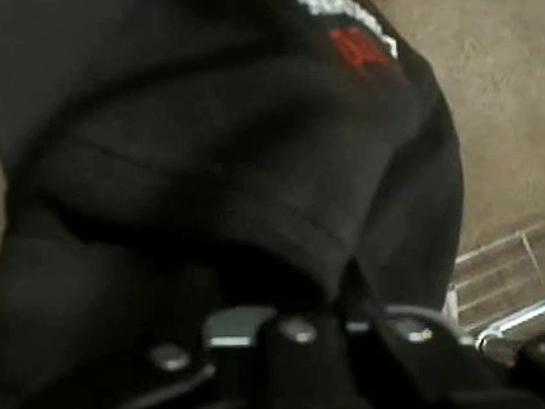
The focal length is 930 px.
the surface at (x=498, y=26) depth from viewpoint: 68.2 in
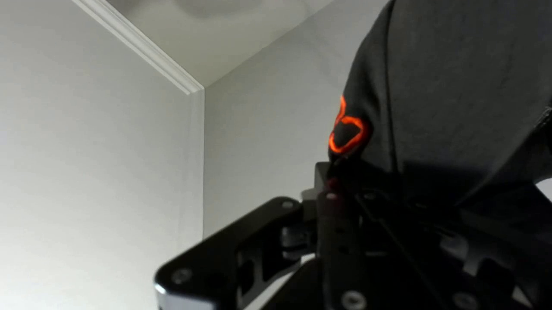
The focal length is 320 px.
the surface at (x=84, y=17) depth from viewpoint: 42.8 in
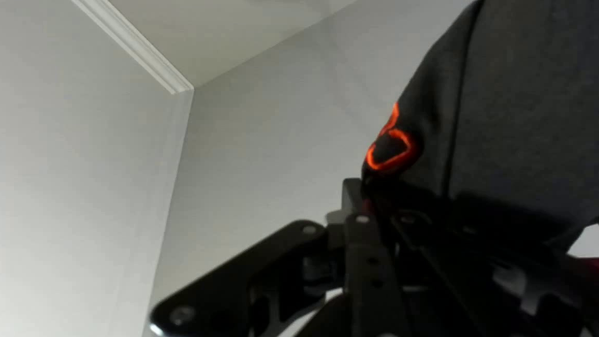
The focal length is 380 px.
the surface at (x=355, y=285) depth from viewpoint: 3.5 in
